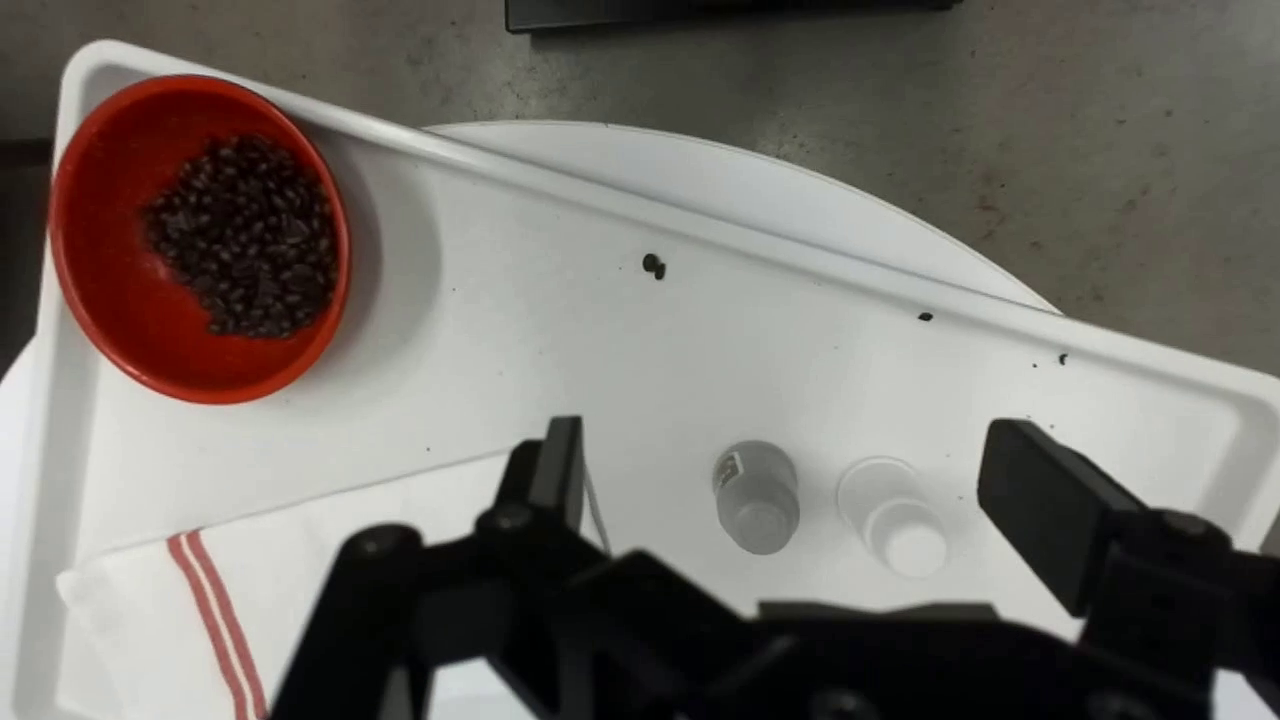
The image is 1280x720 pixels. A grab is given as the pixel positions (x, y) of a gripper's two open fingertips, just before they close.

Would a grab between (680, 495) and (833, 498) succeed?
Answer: Yes

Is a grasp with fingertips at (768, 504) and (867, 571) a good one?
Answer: No

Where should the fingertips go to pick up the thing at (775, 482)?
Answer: [[696, 496], [816, 491]]

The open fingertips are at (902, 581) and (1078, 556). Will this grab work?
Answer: No

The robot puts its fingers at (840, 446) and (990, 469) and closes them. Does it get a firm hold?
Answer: No

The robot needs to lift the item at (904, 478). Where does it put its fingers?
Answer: [[824, 510], [969, 537]]

